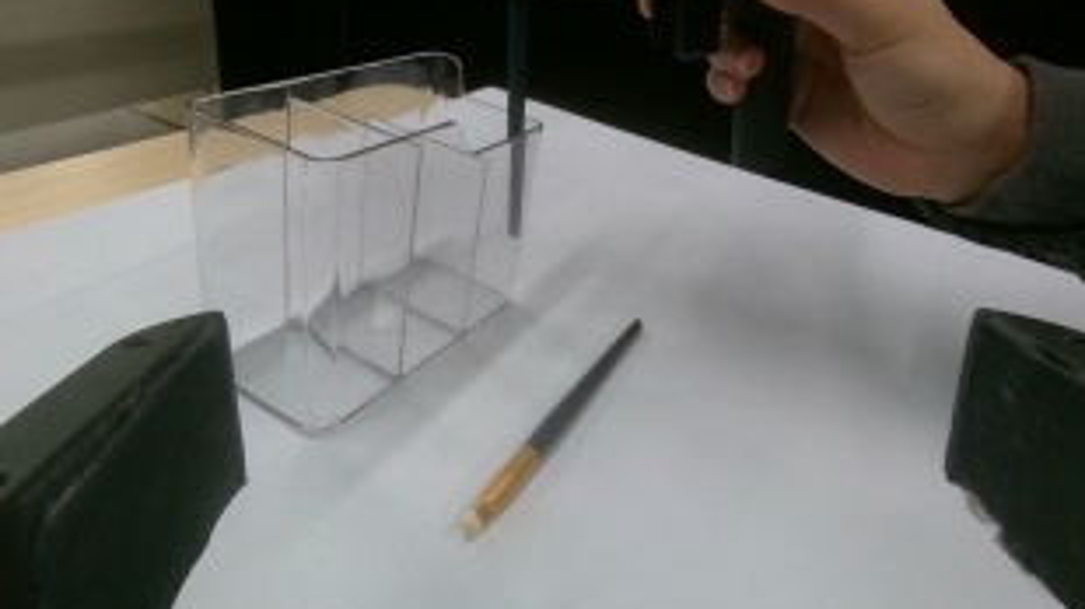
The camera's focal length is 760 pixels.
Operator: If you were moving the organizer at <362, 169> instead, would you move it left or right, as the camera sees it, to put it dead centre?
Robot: right
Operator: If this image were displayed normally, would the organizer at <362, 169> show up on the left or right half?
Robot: left
